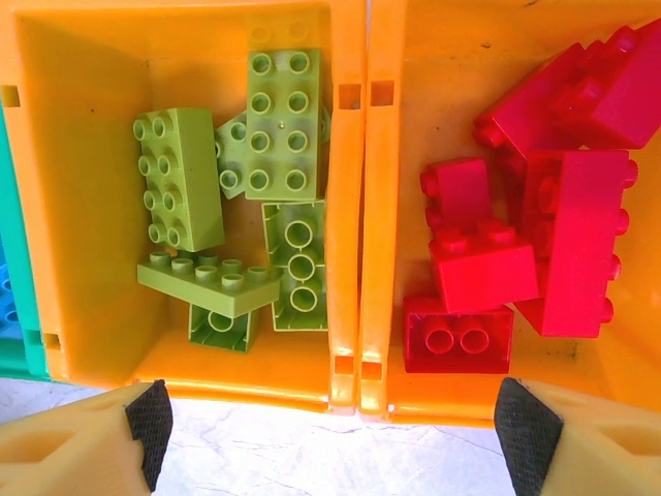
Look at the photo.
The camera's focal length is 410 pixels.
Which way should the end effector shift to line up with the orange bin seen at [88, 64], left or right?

Left

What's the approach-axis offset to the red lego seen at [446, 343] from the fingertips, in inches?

3.3 inches

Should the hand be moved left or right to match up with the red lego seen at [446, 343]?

Right

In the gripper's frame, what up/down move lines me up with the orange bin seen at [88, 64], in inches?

Up: 2.7 inches

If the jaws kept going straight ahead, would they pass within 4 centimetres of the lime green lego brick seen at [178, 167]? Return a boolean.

False

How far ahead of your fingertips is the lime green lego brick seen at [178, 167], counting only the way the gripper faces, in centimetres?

10.6 centimetres

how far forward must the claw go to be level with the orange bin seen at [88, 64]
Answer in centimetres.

10.3 centimetres

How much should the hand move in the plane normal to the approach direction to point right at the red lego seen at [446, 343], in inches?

Right: 2.1 inches; down: 2.0 inches

